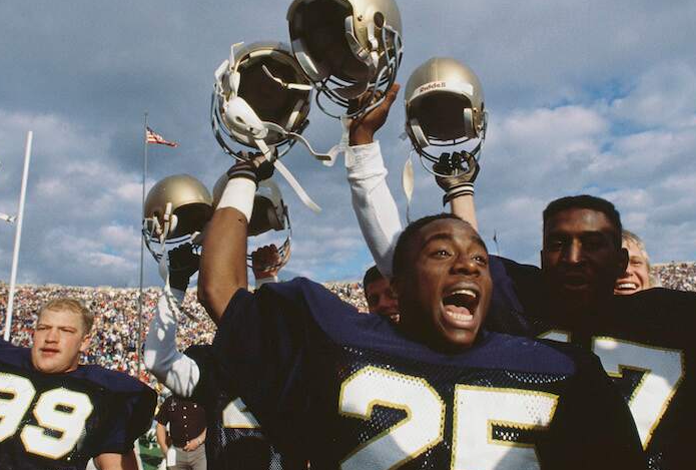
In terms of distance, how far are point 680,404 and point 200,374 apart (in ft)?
6.28

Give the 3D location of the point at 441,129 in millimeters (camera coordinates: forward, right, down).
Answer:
(3374, 503, -578)

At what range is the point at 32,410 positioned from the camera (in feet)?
11.3

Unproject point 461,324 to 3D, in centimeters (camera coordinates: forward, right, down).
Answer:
(194, 35, 28)

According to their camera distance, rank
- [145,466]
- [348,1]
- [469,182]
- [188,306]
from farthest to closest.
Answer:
1. [188,306]
2. [145,466]
3. [469,182]
4. [348,1]

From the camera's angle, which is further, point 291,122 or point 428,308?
point 291,122

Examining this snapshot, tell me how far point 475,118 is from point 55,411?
2.87 m

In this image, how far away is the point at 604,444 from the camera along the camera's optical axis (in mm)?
1782

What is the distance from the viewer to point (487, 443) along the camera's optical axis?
5.93 ft

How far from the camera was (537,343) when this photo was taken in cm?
201

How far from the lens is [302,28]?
275 cm

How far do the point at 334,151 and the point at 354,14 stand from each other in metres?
0.61

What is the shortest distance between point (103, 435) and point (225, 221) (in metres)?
1.97

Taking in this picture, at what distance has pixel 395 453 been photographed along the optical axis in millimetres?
1777

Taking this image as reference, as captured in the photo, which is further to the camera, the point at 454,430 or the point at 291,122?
the point at 291,122

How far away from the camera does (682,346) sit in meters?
2.30

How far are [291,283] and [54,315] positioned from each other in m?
2.28

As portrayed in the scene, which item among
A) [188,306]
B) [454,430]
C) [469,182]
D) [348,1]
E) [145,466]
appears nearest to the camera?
[454,430]

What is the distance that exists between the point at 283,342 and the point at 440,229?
2.09 ft

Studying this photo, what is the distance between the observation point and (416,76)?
131 inches

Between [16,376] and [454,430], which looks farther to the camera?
[16,376]

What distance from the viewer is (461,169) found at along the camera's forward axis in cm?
326

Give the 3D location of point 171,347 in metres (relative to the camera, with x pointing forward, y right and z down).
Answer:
(2.64, -0.77, 0.48)
